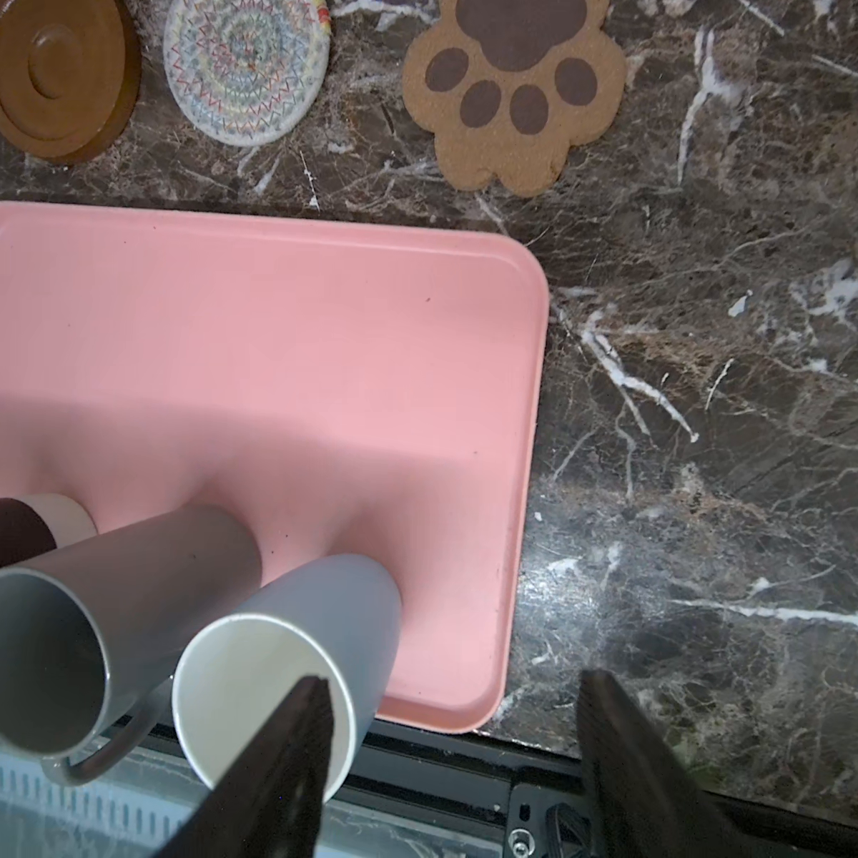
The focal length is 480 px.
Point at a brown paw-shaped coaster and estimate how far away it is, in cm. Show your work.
Position in the image: (515, 73)
Edge pixels: (404, 98), (620, 98)
Span in the image = 620 − 404 = 216 px
Real span ≈ 11.6 cm
Depth = focal length × real span ÷ span in the image = 480 × 11.6 ÷ 216 = 25.8 cm
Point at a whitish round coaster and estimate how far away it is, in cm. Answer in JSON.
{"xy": [244, 48], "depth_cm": 27.9}
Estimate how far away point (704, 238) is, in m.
0.25
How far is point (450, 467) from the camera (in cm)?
28.2
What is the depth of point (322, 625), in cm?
20.1
